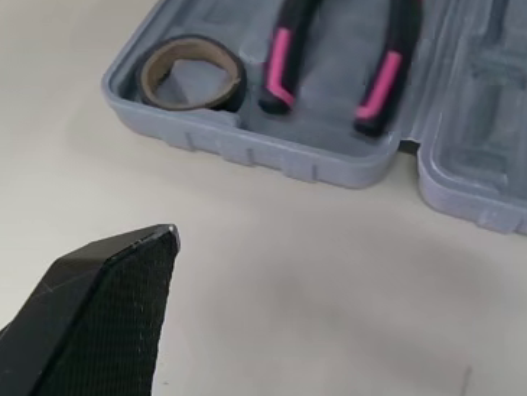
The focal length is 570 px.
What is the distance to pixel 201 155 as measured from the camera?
0.23 metres

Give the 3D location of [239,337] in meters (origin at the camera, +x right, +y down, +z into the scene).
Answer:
(-0.007, 0.046, 0.189)

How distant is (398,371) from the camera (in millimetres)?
179

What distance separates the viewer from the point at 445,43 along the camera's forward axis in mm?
237

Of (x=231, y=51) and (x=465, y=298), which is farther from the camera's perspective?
(x=231, y=51)

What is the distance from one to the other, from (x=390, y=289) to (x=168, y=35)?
151 millimetres

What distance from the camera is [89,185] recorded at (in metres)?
0.23

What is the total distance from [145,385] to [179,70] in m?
0.18

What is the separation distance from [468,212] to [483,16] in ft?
0.34

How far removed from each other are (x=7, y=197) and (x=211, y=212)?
78 mm

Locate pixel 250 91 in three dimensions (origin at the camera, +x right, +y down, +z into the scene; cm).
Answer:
(-0.5, -4.5, 24.1)

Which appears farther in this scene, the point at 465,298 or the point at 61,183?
the point at 61,183

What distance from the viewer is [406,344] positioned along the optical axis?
184 mm

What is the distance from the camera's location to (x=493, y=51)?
0.793 ft

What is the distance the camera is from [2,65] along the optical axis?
0.27 meters

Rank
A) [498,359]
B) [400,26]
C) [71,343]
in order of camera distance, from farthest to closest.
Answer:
[400,26] → [498,359] → [71,343]

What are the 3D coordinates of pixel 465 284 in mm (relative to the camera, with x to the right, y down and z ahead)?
(71, 30, 194)

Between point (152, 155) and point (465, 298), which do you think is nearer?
point (465, 298)

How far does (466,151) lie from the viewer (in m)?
0.21

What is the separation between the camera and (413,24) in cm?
21.1

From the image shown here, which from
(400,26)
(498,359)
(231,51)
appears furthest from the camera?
(231,51)

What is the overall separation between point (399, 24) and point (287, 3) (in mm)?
45
